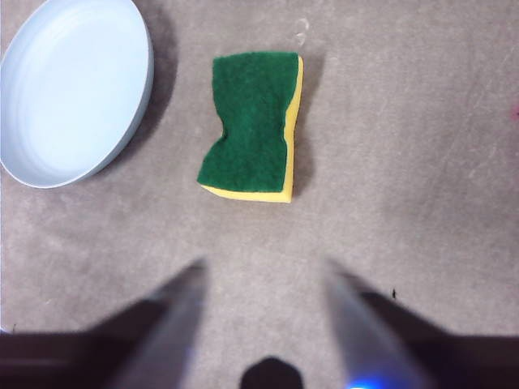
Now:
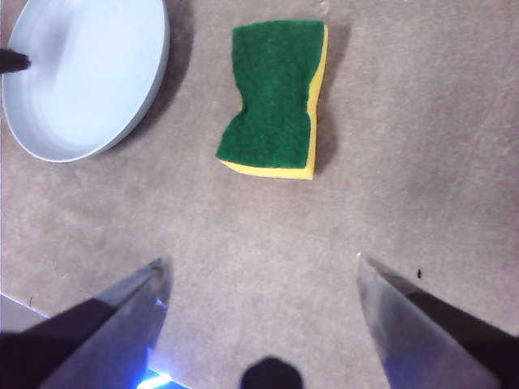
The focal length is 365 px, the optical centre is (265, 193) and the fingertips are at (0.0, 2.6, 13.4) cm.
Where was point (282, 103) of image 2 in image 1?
[260, 130]
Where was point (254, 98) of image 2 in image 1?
[233, 125]
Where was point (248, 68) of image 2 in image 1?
[228, 97]
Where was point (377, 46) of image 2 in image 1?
[350, 75]
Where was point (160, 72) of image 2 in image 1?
[144, 100]
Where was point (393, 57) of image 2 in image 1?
[365, 85]
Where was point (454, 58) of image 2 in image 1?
[422, 86]
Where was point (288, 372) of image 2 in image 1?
out of view
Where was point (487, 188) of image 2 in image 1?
[455, 210]
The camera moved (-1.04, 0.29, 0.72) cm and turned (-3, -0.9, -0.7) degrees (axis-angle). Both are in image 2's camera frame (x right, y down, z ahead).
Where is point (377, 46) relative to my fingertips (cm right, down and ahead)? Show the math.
In image 1: (350, 75)
Lens distortion: small
Corrected for the turn = (350, 75) rotated by (3, 0.9, 0.7) degrees = (359, 54)
Parallax in x = 359 − 377 = -18 px
Pixels from centre = 359 − 265 = 94 px
Depth = (focal length × move right − pixels from centre × move ahead) / parallax = (365 × (-1.04) − 94 × 0.72) / (-18) = (-379.6 − 67.68) / (-18) = -447.28 / (-18) = 24.8 cm
Right of the camera = (x − centre x) × depth / focal length = (377 − 265) × 24.8 / 365 = 7.6 cm
Down from the camera = (y − centre y) × depth / focal length = (46 − 193) × 24.8 / 365 = -10.0 cm
Offset = (right, down, depth) − fingertips = (7.6, -10.0, 24.8) − (0.0, 2.6, 13.4) = (7.6, -12.6, 11.4) cm
Is that point where the fingertips would close? no
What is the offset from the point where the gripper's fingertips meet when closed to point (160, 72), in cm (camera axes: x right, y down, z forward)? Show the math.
In image 1: (144, 100)
Lens distortion: small
Corrected for the turn = (144, 100) rotated by (3, 0.9, 0.7) degrees = (150, 78)
Parallax in x = 150 − 160 = -10 px
Pixels from centre = 150 − 265 = -115 px
Depth = (focal length × move right − pixels from centre × move ahead) / parallax = (365 × (-1.04) − (-115) × 0.72) / (-10) = (-379.6 − (-82.8)) / (-10) = -296.8 / (-10) = 29.7 cm
Right of the camera = (x − centre x) × depth / focal length = (160 − 265) × 29.7 / 365 = -8.5 cm
Down from the camera = (y − centre y) × depth / focal length = (72 − 193) × 29.7 / 365 = -9.8 cm
Offset = (right, down, depth) − fingertips = (-8.5, -9.8, 29.7) − (0.0, 2.6, 13.4) = (-8.5, -12.4, 16.3) cm
Is that point where the fingertips would close? no
